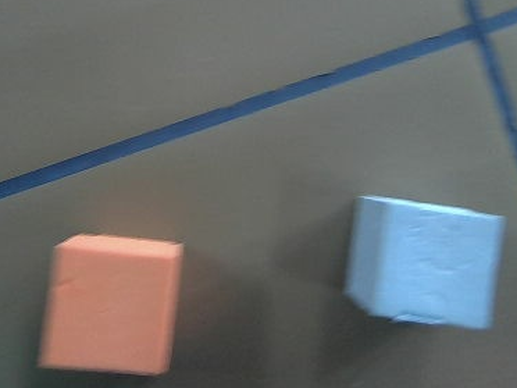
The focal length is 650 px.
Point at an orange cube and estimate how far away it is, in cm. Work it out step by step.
Pixel: (109, 323)
Opposite edges: (104, 370), (117, 237)
Size in the image = sqrt((117 - 104)**2 + (370 - 237)**2) = 134 px
Physical size ~ 6.7 cm
Depth = focal length * physical size / size in the image = 650 * 6.7 / 134 = 32.5 cm
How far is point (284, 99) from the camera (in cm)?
40.5
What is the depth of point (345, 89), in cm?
40.6
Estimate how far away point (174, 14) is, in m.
0.408
